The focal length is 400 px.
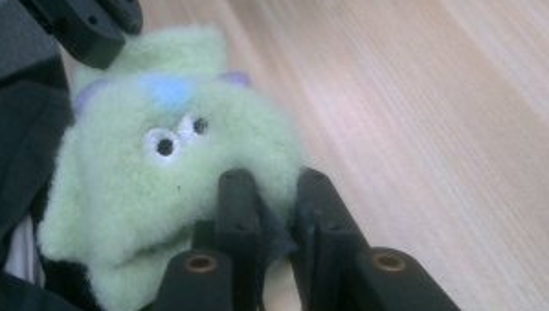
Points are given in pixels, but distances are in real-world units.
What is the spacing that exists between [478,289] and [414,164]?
2.09 inches

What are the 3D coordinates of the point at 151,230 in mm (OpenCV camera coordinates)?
(-28, 17, 87)

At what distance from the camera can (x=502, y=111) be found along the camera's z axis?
0.18 metres

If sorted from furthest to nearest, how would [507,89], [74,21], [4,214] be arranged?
[4,214] → [507,89] → [74,21]

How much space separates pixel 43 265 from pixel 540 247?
267 millimetres

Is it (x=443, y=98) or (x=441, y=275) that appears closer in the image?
(x=441, y=275)

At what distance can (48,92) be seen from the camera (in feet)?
0.95

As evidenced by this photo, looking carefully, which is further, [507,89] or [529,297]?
[507,89]

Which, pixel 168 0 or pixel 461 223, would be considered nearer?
pixel 461 223

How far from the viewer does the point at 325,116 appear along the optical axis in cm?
18.7

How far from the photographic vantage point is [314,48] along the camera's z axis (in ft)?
0.67

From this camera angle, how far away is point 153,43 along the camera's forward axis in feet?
0.55

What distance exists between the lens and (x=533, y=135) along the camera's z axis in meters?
0.18

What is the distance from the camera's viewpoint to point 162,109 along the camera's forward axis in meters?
0.10

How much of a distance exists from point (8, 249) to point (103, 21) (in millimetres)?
196

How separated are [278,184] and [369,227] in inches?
3.45

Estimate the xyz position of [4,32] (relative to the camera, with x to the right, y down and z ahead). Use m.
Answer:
(-0.767, -0.352, 1.068)

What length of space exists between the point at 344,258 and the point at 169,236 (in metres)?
0.04

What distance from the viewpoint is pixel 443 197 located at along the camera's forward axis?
16.8 centimetres

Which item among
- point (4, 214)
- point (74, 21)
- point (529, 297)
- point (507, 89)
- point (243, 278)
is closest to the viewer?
point (243, 278)

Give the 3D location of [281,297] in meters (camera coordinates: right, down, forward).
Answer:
(0.003, 0.055, 0.154)

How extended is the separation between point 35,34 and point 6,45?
0.09 meters

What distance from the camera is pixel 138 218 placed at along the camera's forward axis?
0.09 meters
